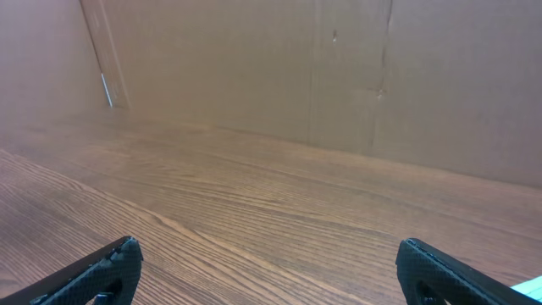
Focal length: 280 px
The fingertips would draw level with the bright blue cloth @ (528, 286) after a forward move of 141 mm.
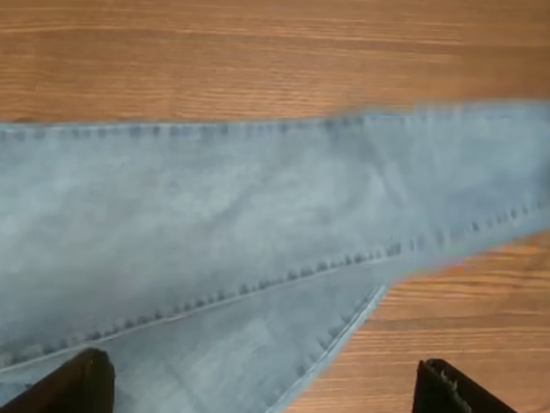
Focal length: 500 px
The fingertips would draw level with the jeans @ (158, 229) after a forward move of 333 mm.
